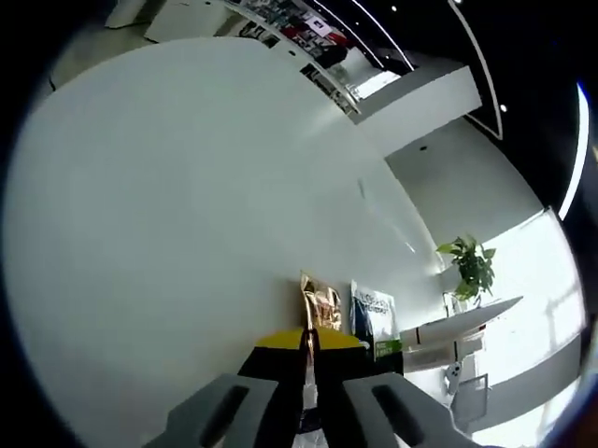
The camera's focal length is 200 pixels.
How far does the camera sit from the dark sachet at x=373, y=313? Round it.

20 cm.

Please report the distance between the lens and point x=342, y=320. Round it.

16 cm.

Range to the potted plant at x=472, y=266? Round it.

73 cm.

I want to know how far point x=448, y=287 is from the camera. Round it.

80 cm.

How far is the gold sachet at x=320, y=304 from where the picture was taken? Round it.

13 cm.

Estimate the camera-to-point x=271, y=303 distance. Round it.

12 cm.

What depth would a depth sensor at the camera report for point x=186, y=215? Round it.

10 cm.

